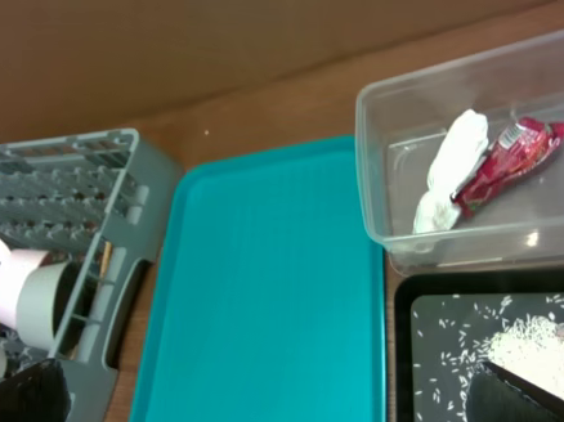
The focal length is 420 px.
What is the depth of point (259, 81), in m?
0.677
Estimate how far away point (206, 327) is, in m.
0.527
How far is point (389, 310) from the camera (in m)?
0.438
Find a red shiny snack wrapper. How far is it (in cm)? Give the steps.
Position in the image: (528, 142)
Endpoints: (452, 199), (555, 122)
Span in pixels = √((555 − 452)² + (199 − 122)²) = 129 px
Actual span ≈ 13.4 cm
Distance = focal length × actual span ÷ span in pixels = 420 × 13.4 ÷ 129 = 43.6 cm
